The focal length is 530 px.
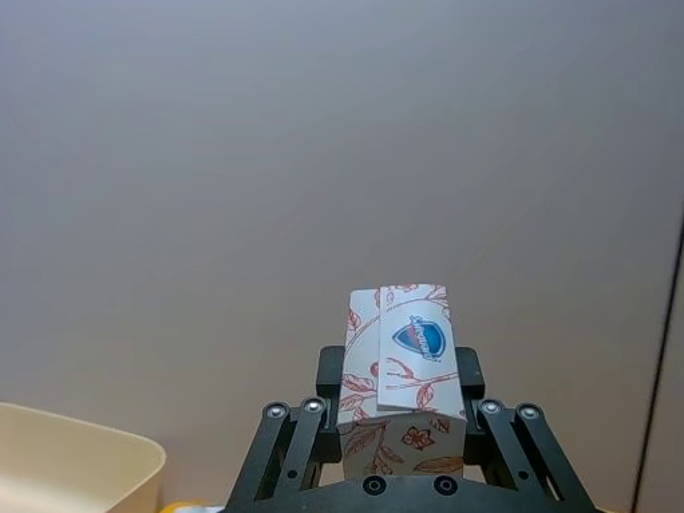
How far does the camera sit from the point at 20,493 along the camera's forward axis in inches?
20.07

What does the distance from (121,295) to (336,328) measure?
0.209 metres

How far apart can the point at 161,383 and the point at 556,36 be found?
44.7 centimetres

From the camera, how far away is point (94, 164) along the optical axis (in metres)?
0.496

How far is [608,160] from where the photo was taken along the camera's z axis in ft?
1.262

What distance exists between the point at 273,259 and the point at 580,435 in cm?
28.7

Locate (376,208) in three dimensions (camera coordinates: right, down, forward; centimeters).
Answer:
(2.9, -3.9, 43.1)

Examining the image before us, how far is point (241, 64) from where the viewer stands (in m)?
0.454

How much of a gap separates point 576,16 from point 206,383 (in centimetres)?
42.9

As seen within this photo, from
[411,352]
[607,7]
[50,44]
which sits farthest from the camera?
[50,44]

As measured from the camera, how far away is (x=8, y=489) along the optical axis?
20.24 inches

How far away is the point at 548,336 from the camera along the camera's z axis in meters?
0.403

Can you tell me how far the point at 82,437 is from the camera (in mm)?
507

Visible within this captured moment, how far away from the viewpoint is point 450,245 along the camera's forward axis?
41.8cm

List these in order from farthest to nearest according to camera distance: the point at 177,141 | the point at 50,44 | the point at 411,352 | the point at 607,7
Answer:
the point at 50,44 > the point at 177,141 > the point at 607,7 > the point at 411,352

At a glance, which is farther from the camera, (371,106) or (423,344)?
(371,106)

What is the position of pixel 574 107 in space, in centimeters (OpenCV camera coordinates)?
(17.6, -11.2, 38.8)

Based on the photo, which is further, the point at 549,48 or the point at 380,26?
the point at 380,26

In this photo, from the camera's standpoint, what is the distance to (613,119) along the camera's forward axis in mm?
382

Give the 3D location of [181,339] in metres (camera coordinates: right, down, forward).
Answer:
(-0.146, 0.076, 0.484)

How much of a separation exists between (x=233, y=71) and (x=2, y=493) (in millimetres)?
452

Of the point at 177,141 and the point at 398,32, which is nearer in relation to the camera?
the point at 398,32

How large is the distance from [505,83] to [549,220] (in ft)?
0.363
